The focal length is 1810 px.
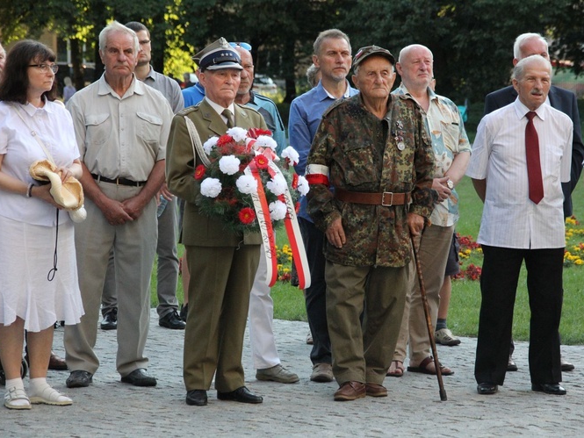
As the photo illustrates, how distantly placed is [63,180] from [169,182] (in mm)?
717

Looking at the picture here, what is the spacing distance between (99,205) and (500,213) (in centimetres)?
293

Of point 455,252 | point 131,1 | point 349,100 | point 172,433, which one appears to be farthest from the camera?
point 131,1

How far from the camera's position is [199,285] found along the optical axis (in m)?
12.4

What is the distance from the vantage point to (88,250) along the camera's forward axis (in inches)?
532

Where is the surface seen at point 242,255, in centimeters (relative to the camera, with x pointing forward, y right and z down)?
(1250, -34, 25)

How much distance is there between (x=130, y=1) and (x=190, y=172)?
6124 centimetres

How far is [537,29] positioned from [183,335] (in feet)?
189

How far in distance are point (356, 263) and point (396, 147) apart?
86 centimetres

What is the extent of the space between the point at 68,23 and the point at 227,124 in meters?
62.3

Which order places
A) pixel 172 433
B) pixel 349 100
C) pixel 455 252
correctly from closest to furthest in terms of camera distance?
pixel 172 433 < pixel 349 100 < pixel 455 252

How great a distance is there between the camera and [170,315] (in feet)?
58.9

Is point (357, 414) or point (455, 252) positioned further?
point (455, 252)

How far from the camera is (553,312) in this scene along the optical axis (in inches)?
520

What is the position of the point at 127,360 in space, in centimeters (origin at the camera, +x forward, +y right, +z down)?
(1353, -122, 105)

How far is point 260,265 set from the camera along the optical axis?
47.0ft

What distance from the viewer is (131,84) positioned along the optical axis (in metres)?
13.9

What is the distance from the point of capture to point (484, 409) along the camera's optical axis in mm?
12170

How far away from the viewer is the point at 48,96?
1269 centimetres

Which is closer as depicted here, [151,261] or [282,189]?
[282,189]

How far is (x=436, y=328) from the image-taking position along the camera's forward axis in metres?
16.6

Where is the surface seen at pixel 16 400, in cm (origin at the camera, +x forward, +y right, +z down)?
(1196, -182, 120)
